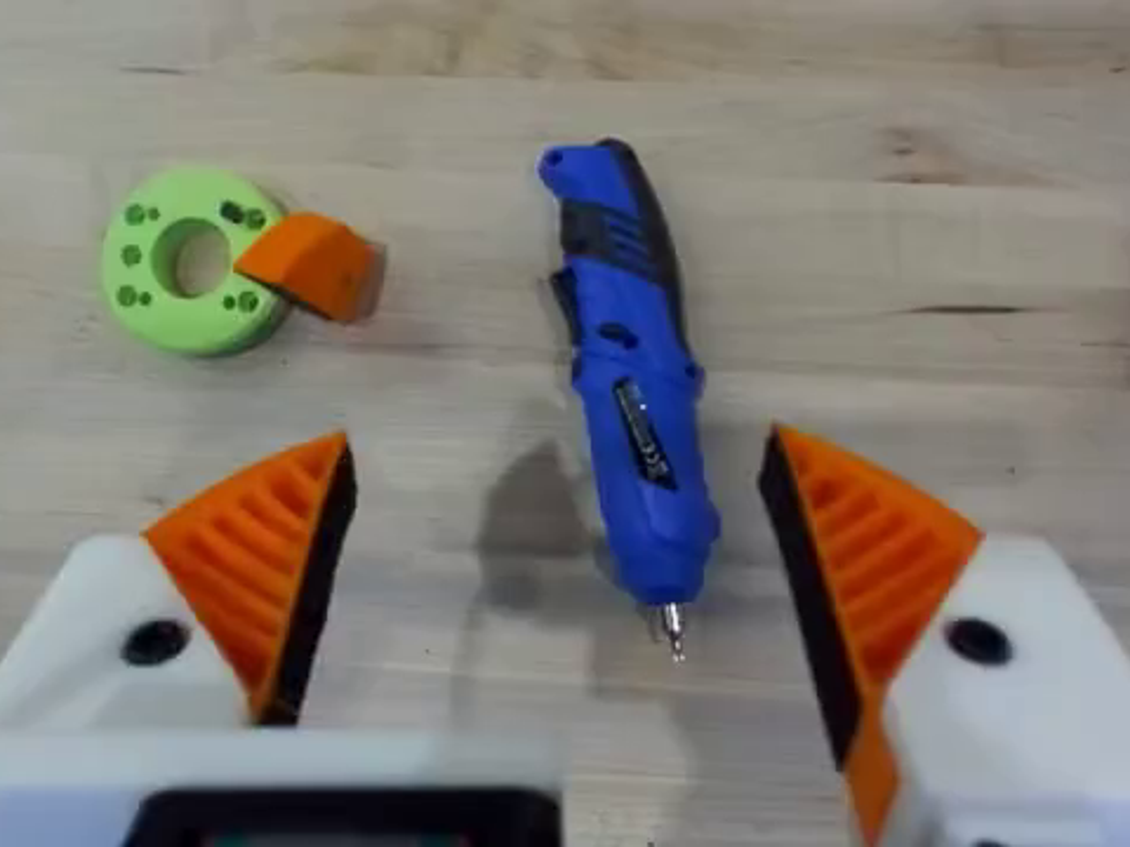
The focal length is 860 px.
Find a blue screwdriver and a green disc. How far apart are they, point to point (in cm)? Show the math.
Blue screwdriver: at (636, 372), depth ≈ 35.7 cm
Green disc: at (217, 321), depth ≈ 39.3 cm
Gap across the image ≈ 18.9 cm
Depth gap = 39.3 - 35.7 = 3.6 cm
Straight-line distance = √(gap across the image² + depth gap²) = √(18.9² + 3.6²) = 19.2 cm
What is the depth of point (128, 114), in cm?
42.6
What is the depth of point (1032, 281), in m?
0.389
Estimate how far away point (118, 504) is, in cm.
41.2
